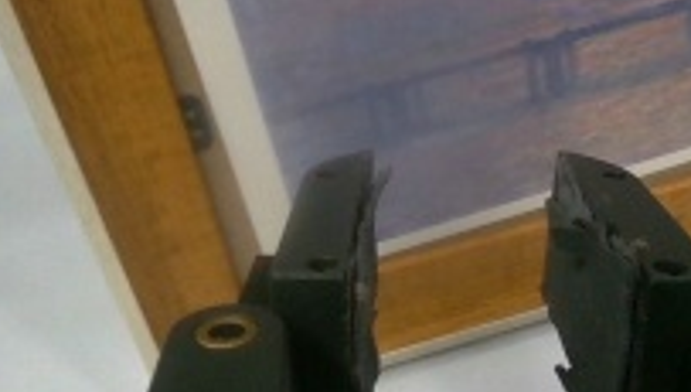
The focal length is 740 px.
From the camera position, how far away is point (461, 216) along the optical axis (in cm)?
19.4

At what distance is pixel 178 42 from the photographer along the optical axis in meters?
0.157

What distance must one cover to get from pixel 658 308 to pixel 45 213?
235 millimetres

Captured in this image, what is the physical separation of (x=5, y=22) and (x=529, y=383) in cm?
15.7

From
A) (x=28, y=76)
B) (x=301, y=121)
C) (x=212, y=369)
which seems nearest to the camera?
(x=212, y=369)

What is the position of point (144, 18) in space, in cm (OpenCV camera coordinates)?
(-4.0, -3.6, 15.2)

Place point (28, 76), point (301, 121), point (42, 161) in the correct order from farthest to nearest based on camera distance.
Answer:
point (42, 161) → point (301, 121) → point (28, 76)

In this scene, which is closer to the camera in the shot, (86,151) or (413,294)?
(86,151)

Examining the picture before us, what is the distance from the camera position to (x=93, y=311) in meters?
0.237

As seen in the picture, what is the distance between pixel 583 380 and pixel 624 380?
0.041 ft

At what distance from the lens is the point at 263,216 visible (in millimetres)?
182

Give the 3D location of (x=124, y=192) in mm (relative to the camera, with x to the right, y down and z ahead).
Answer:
(-49, -1, 168)

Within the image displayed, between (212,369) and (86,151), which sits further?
(86,151)

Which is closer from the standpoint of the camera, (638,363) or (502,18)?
(638,363)

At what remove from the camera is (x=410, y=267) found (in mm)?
199

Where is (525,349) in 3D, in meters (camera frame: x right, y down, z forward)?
(0.052, 0.044, 0.212)

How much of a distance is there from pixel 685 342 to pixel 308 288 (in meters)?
0.039

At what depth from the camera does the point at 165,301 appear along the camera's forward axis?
182 mm

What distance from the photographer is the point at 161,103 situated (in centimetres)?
16.2

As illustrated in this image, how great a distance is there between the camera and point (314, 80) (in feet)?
0.550

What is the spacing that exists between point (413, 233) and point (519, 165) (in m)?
0.033

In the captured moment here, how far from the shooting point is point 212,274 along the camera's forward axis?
18.4cm

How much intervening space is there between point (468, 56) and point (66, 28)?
0.284 feet
